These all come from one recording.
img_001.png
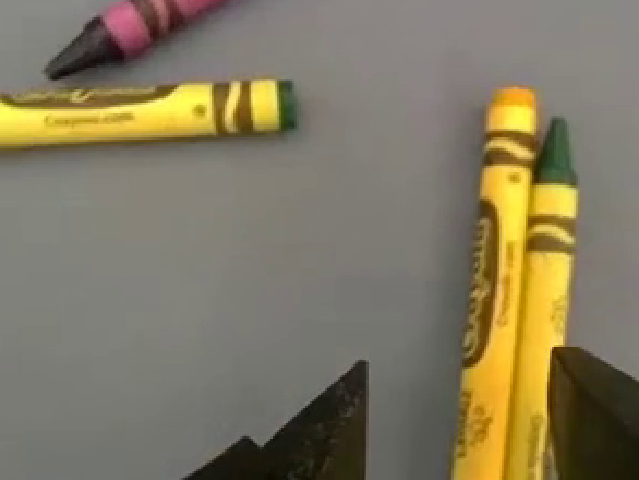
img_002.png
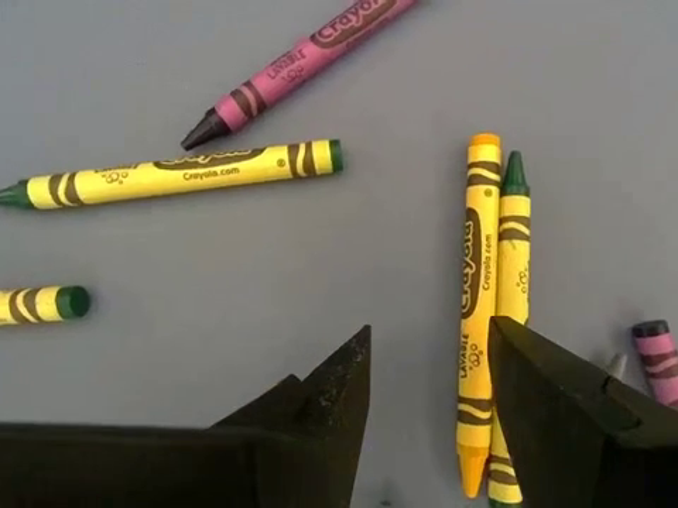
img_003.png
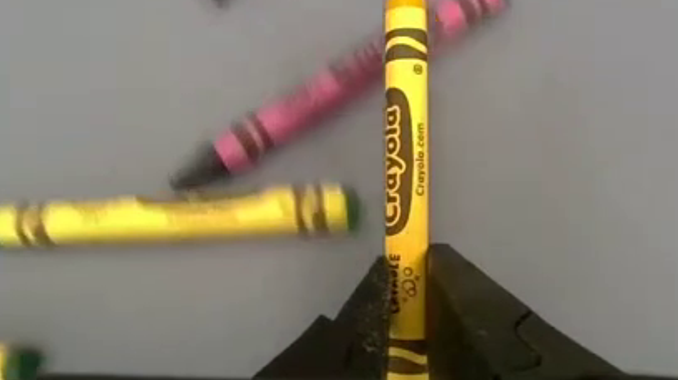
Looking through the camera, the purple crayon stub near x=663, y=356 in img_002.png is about 0.11 m away.
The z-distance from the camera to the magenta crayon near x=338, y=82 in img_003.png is 0.12 m.
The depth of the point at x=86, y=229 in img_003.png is 0.12 m.
